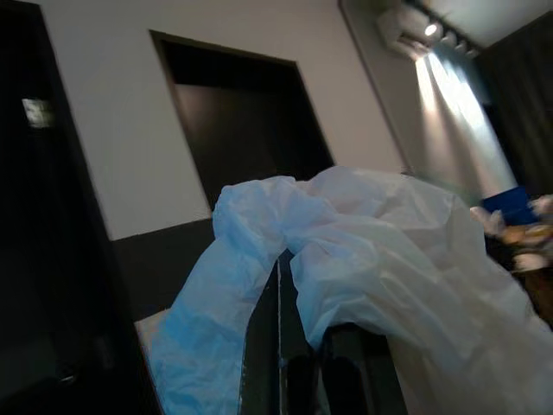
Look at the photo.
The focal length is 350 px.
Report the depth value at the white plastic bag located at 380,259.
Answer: roughly 7.3 cm
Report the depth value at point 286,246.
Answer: roughly 10.7 cm
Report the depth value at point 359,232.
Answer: roughly 8.3 cm
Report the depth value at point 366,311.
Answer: roughly 6.8 cm
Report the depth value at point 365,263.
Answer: roughly 7.1 cm
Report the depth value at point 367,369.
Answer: roughly 6.2 cm
